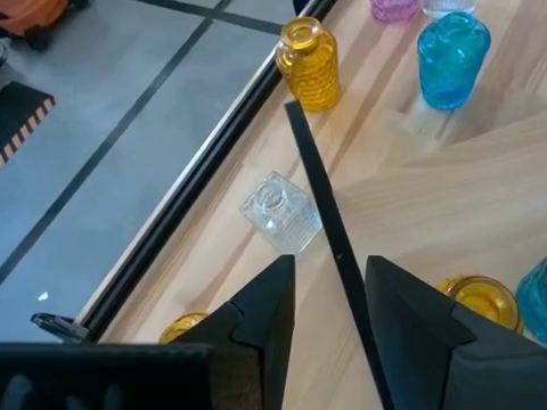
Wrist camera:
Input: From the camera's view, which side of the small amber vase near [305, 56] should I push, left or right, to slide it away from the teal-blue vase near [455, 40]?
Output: right
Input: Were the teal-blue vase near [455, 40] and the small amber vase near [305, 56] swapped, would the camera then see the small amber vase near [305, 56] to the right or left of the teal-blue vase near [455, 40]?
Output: right
